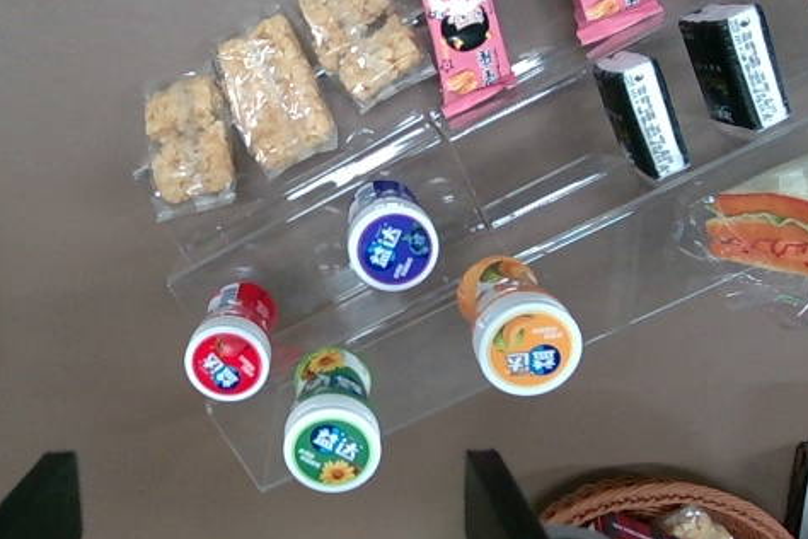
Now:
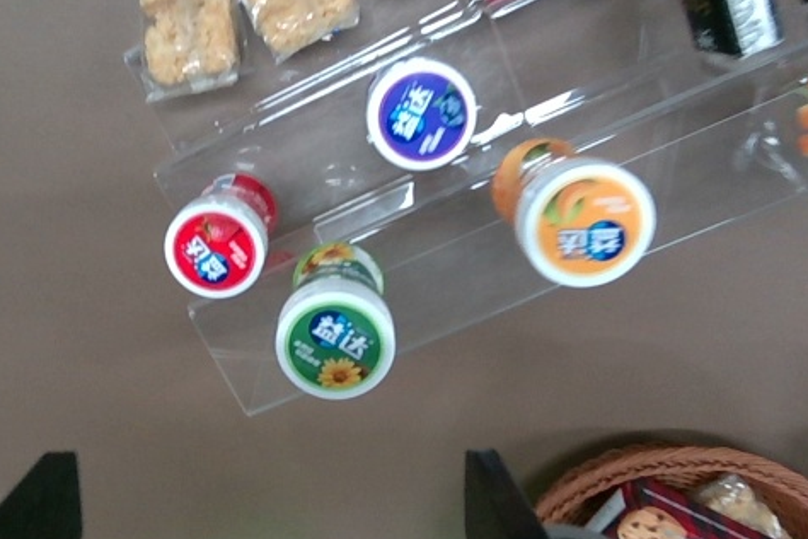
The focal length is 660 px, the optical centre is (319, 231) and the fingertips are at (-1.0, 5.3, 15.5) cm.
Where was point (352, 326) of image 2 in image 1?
[344, 435]
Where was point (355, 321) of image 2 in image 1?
[347, 431]
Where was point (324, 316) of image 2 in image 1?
[322, 429]
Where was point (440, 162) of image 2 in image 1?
[411, 284]
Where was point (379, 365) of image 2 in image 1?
[369, 463]
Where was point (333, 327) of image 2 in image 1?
[329, 437]
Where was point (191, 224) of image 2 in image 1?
[206, 343]
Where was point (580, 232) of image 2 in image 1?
[523, 355]
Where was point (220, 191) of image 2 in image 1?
[228, 310]
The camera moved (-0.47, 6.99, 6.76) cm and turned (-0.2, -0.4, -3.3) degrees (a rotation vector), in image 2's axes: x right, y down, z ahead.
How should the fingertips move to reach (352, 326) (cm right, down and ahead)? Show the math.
In image 1: (344, 435)
Lens distortion: small
Without the rotation = (344, 435) rotated by (0.2, 0.4, 3.3) degrees = (337, 434)
Shift in y = 434 − 326 = 108 px
Pixels from centre = 434 − 231 = 203 px
Depth = (focal length × move down − pixels from centre × move ahead) ÷ shift = (660 × 6.99 − 203 × 6.76) ÷ 108 = (4613.4 − 1372.28) ÷ 108 = 3241.12 ÷ 108 = 30.0 cm
Right of the camera = (x − centre x) × depth ÷ focal length = (352 − 319) × 30.0 ÷ 660 = 1.5 cm
Down from the camera = (y − centre y) × depth ÷ focal length = (326 − 231) × 30.0 ÷ 660 = 4.3 cm
Offset = (right, down, depth) − fingertips = (1.5, 4.3, 30.0) − (-1.0, 5.3, 15.5) = (2.5, -1.0, 14.5) cm
Is that point where the fingertips would close? no
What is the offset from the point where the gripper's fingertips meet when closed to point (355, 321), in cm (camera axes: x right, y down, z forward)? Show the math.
In image 1: (347, 431)
Lens distortion: small
Without the rotation = (347, 431) rotated by (0.2, 0.4, 3.3) degrees = (340, 430)
Shift in y = 430 − 321 = 109 px
Pixels from centre = 430 − 231 = 199 px
Depth = (focal length × move down − pixels from centre × move ahead) ÷ shift = (660 × 6.99 − 199 × 6.76) ÷ 109 = (4613.4 − 1345.24) ÷ 109 = 3268.16 ÷ 109 = 30.0 cm
Right of the camera = (x − centre x) × depth ÷ focal length = (355 − 319) × 30.0 ÷ 660 = 1.6 cm
Down from the camera = (y − centre y) × depth ÷ focal length = (321 − 231) × 30.0 ÷ 660 = 4.1 cm
Offset = (right, down, depth) − fingertips = (1.6, 4.1, 30.0) − (-1.0, 5.3, 15.5) = (2.6, -1.2, 14.5) cm
Is that point where the fingertips would close? no
